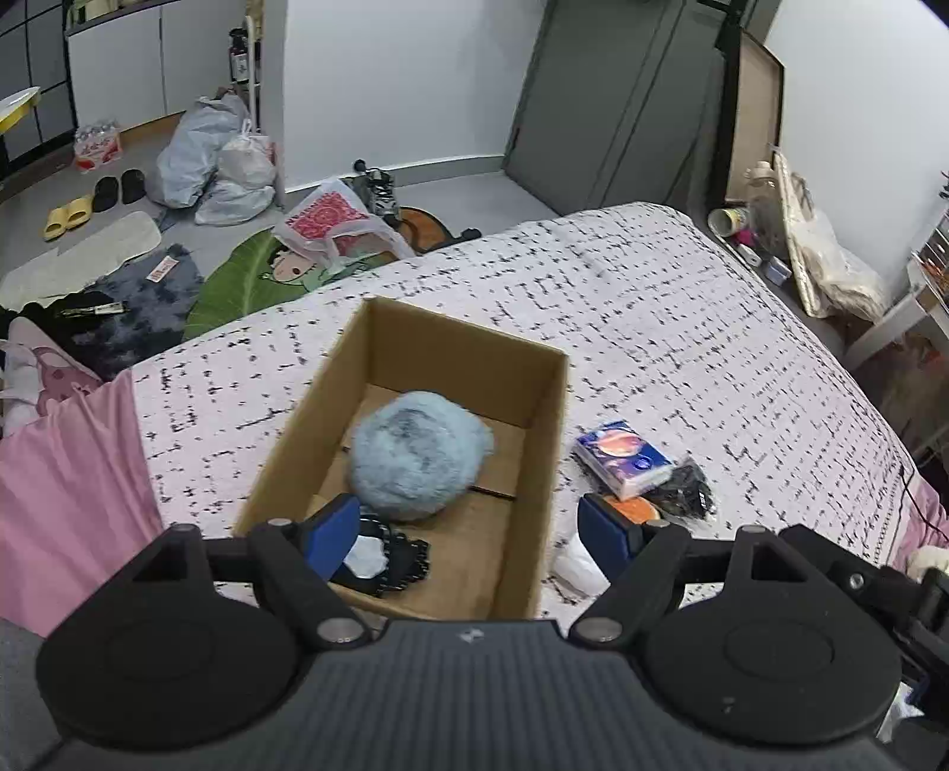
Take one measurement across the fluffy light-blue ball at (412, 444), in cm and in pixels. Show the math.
True size ≈ 7.6 cm
Edges: (384, 404), (452, 502)
Apparent size = √((452 − 384)² + (502 − 404)²) = 119 px
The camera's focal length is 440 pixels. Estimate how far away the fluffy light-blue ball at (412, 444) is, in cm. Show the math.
Depth = focal length × true size / apparent size = 440 × 7.6 / 119 = 28.1 cm
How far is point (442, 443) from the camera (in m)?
0.275
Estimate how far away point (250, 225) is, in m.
1.164
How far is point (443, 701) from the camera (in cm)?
4.6
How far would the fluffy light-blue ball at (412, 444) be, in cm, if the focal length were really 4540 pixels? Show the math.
Depth = focal length × true size / apparent size = 4540 × 7.6 / 119 = 289.9 cm
